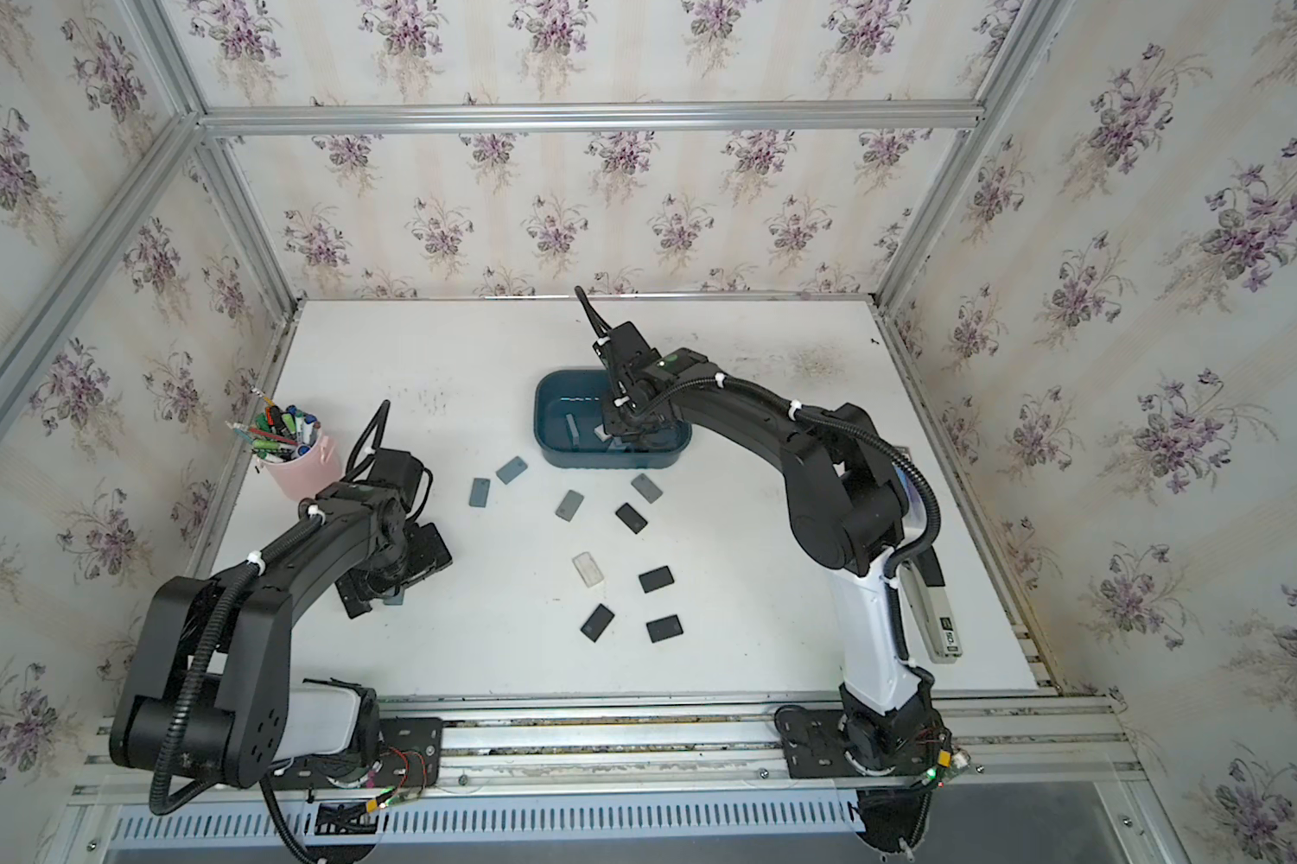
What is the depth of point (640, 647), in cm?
82.3
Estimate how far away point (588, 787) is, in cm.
72.7
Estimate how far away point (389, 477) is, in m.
0.731
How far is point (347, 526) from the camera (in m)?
0.585
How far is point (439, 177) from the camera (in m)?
1.068
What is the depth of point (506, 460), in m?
0.993
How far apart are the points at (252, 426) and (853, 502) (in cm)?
75.4
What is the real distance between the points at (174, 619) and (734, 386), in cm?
52.2
